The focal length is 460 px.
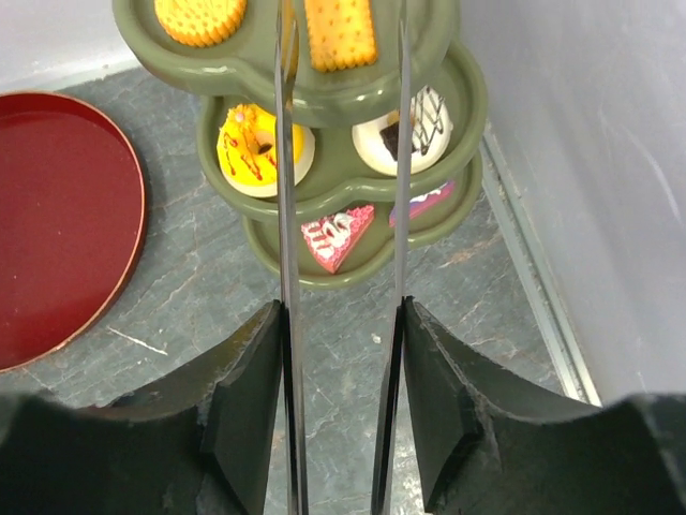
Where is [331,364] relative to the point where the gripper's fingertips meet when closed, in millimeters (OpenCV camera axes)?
(-10, 82, 283)

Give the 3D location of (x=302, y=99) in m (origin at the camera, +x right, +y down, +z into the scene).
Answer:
(-0.019, -0.075, 0.220)

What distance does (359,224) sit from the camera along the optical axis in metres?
0.432

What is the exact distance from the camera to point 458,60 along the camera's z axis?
335 millimetres

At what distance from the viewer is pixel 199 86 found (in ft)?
0.768

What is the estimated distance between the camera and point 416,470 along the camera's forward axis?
15.85 inches

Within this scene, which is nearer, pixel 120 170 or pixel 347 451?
pixel 347 451

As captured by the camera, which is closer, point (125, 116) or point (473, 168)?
point (473, 168)

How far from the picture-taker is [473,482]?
0.066 meters

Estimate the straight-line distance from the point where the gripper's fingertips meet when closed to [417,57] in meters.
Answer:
0.136

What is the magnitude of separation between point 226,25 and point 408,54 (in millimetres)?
95

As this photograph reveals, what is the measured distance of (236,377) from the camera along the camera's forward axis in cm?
8.6

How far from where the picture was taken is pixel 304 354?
0.436 meters

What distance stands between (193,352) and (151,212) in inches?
6.06

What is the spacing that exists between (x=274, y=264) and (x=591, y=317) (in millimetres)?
299

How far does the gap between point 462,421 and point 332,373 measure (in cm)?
37.2

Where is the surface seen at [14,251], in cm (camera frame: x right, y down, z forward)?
(-33.9, -0.6, 47.9)

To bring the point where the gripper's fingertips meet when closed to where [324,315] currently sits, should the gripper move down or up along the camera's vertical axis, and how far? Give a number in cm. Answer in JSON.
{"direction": "down", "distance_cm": 3.9}

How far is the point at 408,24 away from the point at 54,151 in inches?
17.66

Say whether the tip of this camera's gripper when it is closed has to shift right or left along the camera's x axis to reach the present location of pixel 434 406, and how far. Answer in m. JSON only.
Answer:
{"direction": "right", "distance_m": 0.018}

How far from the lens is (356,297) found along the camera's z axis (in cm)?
44.7

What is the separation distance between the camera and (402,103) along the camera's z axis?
0.713ft

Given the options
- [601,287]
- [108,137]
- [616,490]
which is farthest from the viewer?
[108,137]

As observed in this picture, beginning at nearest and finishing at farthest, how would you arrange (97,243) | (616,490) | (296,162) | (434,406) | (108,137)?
(616,490), (434,406), (296,162), (97,243), (108,137)

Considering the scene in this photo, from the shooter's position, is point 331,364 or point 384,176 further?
point 331,364

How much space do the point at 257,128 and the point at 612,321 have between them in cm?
33.0

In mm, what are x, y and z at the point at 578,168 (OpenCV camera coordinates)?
(195, -73, 380)
